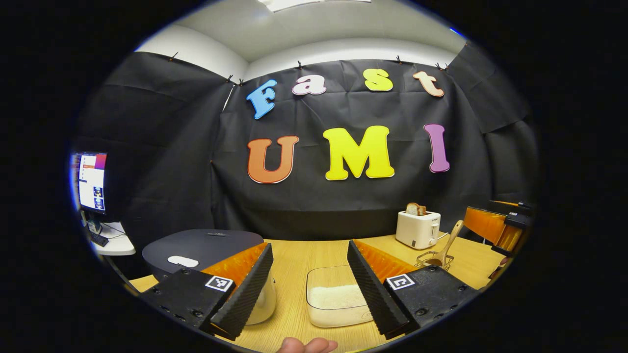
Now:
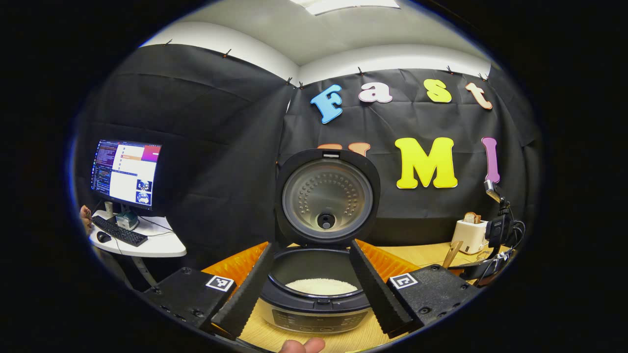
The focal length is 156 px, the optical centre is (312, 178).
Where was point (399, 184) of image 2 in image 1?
[328, 176]
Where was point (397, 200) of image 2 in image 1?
[327, 192]
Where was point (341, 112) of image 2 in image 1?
[273, 107]
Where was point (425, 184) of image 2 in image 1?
[356, 175]
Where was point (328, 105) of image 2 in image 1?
[262, 100]
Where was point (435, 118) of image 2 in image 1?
[370, 107]
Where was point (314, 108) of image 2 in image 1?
[249, 104]
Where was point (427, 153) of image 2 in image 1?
[357, 142]
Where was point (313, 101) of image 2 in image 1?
[248, 97]
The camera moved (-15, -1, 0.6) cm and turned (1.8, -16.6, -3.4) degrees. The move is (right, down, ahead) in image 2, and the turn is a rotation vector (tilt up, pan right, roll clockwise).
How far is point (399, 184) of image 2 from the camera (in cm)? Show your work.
In image 1: (328, 176)
Lens distortion: too large to triangulate
Depth by eye ≈ 69.1 cm
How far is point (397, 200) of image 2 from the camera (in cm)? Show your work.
In image 1: (327, 192)
Lens distortion: too large to triangulate
Depth by eye ≈ 68.3 cm
